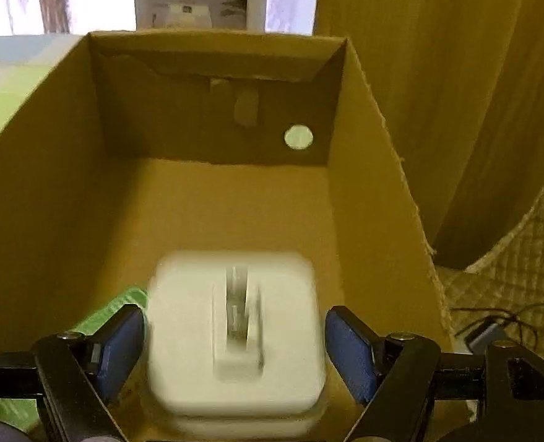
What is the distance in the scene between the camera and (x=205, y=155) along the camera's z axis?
41.5 centimetres

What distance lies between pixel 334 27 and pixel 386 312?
0.497 m

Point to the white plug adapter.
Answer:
(234, 333)

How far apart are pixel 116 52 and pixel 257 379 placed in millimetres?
310

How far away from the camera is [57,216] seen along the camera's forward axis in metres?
0.300

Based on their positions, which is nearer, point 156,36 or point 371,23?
point 156,36

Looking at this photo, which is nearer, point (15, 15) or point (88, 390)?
point (88, 390)

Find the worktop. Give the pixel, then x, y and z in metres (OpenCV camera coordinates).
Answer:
[2, 85], at (-0.348, -0.175, 0.510)

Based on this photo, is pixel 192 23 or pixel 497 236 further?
pixel 497 236

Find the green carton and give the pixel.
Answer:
[107, 314]

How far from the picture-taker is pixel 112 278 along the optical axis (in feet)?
1.045

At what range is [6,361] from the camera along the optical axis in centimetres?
8.3

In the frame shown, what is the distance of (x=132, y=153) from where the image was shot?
41.6 centimetres

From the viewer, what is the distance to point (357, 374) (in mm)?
109

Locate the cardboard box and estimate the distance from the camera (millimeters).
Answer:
(367,122), 285 millimeters

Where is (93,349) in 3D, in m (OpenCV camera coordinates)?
(-0.041, 0.030, 0.099)

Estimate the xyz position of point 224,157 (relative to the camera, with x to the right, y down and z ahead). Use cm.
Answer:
(-4.2, -5.7, 41.6)

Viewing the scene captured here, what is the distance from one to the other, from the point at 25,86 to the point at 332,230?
42.2 centimetres

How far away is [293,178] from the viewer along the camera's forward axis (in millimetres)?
416

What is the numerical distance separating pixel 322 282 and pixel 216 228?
95 millimetres

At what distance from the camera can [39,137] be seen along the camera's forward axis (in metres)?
0.268
